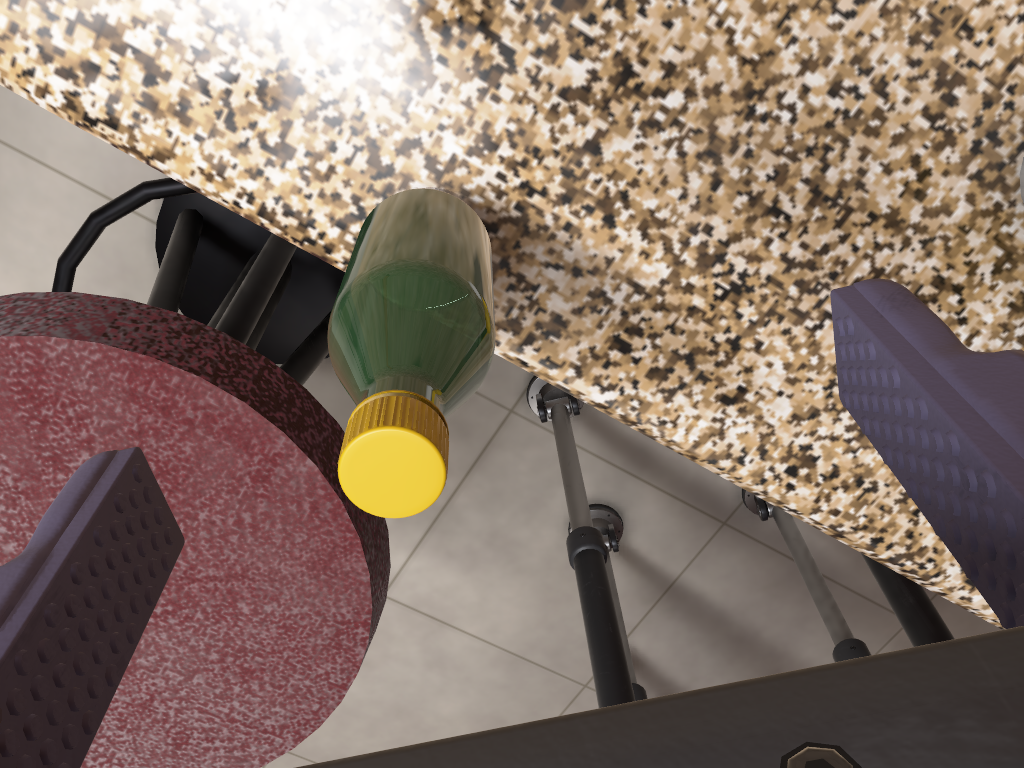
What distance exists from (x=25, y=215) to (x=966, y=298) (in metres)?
1.341

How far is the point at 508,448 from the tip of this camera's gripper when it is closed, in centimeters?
145.9

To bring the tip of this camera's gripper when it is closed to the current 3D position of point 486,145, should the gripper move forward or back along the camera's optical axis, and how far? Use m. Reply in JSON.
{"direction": "forward", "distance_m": 0.279}

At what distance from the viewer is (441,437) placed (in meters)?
0.280

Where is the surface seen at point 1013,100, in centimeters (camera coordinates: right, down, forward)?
(22.9, -12.9, 43.1)

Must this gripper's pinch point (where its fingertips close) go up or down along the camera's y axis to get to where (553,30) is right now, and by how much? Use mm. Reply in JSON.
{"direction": "up", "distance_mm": 160}

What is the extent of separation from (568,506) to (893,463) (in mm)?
1137

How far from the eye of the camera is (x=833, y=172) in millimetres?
443

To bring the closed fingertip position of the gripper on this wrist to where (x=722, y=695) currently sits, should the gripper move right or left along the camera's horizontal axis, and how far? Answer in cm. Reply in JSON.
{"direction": "right", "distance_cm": 1.8}

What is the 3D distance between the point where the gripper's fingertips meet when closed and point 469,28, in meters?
0.302

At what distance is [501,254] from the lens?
0.455 metres

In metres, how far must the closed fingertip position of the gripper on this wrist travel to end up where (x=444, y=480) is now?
0.127

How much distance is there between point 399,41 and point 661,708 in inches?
15.39

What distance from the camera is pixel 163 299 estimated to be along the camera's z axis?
3.652 ft

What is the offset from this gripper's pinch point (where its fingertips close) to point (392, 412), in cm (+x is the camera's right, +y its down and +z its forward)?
(-3.1, 0.2, 12.3)

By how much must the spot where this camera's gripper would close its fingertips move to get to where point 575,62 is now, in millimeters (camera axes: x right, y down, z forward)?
(32, -148, 264)

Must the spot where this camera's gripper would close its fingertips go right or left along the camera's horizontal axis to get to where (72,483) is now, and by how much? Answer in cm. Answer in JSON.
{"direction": "left", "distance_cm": 6.3}

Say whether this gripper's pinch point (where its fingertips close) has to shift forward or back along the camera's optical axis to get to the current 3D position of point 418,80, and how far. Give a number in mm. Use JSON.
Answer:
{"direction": "forward", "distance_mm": 265}

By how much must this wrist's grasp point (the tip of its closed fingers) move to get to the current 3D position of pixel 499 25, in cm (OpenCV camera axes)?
(-0.2, -16.1, 25.6)

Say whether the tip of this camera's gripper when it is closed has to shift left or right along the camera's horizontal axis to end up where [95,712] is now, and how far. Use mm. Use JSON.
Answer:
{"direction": "left", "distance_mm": 51}
